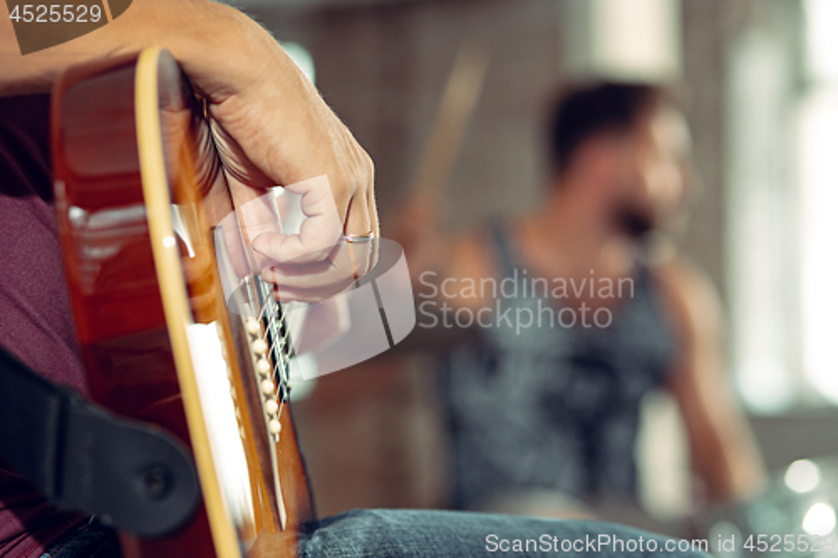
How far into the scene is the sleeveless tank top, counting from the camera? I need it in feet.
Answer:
6.1 ft
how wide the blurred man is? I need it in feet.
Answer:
1.7 ft
